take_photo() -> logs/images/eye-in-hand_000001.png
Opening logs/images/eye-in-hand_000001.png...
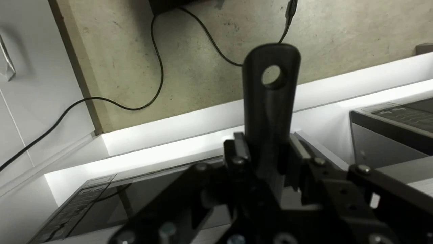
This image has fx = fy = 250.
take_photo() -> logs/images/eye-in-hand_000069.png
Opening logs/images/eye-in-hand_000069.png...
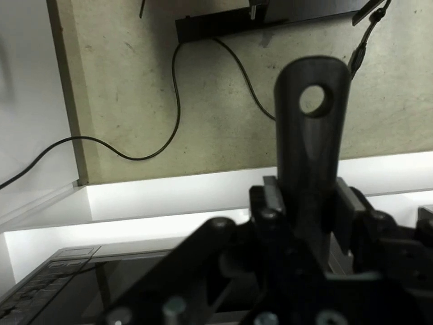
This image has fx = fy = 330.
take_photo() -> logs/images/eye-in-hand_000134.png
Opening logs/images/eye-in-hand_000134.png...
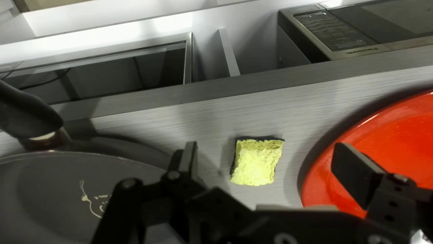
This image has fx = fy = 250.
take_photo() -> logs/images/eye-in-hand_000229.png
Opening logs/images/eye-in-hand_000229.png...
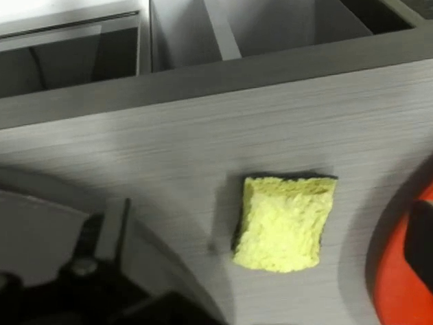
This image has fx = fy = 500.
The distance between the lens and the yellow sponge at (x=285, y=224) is 29.8 cm.
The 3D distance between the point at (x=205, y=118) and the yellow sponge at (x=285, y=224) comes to 8.1 cm.
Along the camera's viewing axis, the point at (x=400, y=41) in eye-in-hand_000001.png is 110.5 cm out.
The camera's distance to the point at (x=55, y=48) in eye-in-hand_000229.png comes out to 53.2 cm.
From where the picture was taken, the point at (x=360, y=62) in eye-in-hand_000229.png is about 27.0 cm away.
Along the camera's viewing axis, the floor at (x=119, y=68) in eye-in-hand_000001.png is 116.5 cm out.
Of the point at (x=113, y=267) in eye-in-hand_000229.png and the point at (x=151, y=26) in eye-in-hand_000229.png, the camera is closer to the point at (x=113, y=267) in eye-in-hand_000229.png.
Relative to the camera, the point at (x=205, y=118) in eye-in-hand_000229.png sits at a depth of 27.0 cm.
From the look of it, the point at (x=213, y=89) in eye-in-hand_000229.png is 26.6 cm from the camera.
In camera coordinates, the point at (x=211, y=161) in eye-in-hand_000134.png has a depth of 29.9 cm.
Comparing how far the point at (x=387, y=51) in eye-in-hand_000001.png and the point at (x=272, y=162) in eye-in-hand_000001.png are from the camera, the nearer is the point at (x=272, y=162) in eye-in-hand_000001.png.
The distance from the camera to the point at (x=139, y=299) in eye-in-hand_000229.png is 10.3 cm.
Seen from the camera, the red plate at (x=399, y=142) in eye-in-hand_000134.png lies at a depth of 29.2 cm.
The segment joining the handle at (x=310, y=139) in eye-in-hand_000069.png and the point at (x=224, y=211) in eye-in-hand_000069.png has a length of 57.3 cm.
